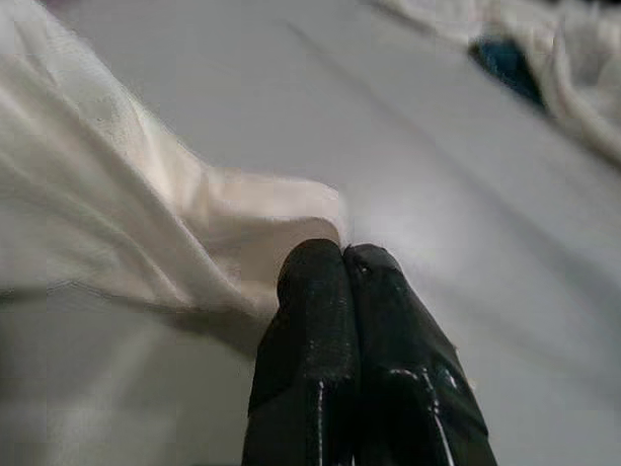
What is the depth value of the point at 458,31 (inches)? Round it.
16 in
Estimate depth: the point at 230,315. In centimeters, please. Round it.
10 cm
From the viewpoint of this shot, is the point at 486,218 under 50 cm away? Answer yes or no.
yes
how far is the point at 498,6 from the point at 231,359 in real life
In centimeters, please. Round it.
50 cm
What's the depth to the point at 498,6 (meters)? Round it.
0.45 m
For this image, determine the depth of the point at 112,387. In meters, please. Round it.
0.09 m
